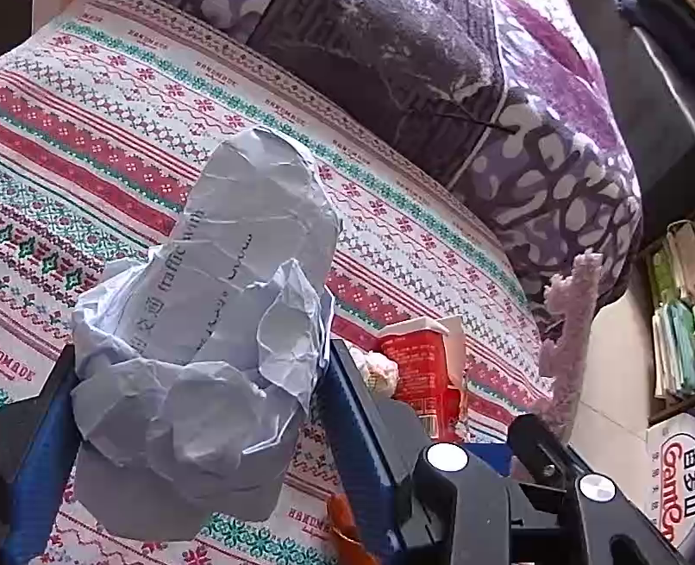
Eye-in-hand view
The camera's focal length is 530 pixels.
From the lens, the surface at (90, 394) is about 0.084m away.
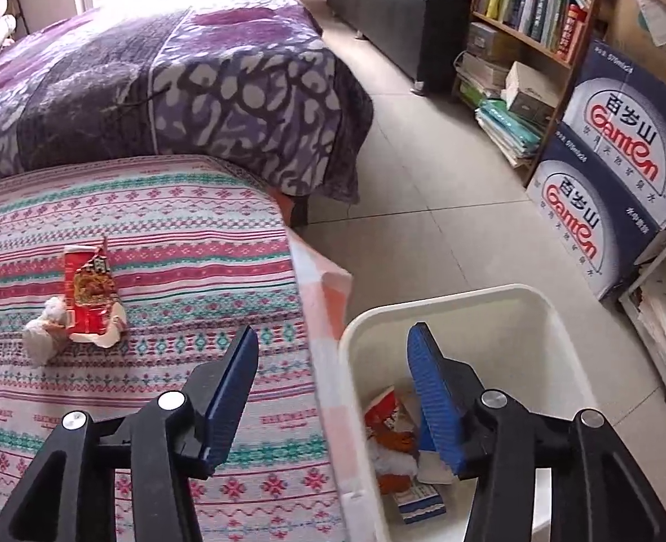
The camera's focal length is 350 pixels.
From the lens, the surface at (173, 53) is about 0.428m away.
